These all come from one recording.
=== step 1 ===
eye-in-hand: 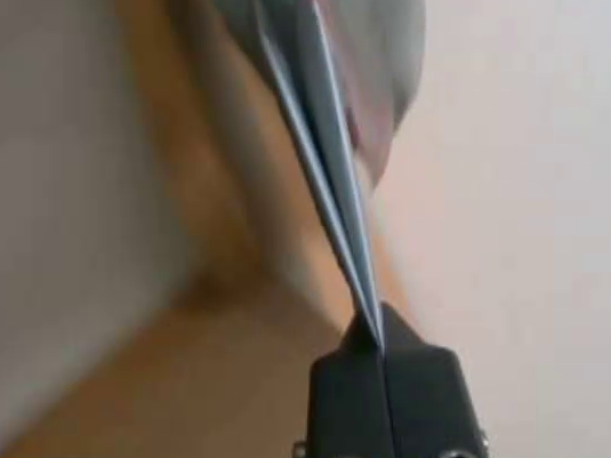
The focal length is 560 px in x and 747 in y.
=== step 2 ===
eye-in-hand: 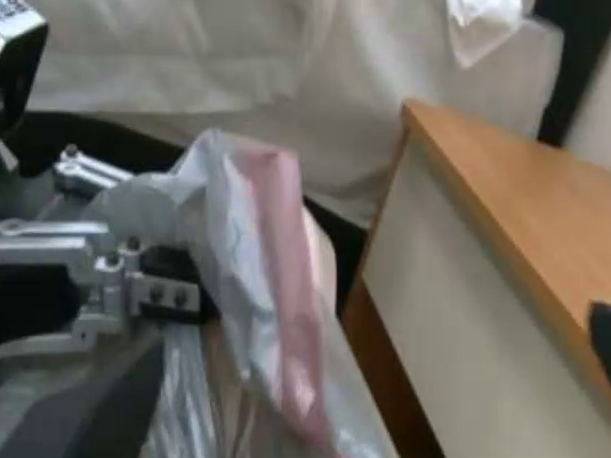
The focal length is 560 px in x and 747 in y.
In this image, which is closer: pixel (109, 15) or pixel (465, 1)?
pixel (109, 15)
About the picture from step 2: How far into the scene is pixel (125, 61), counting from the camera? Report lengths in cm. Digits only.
51
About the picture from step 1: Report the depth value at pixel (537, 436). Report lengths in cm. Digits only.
40
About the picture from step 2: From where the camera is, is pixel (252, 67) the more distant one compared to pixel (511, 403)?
yes
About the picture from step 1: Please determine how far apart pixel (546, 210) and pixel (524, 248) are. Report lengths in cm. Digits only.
3
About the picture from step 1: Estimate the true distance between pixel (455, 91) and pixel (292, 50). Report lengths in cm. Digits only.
39
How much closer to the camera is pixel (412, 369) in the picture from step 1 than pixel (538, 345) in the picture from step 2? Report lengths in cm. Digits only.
27
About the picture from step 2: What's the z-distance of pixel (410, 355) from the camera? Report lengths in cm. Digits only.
55
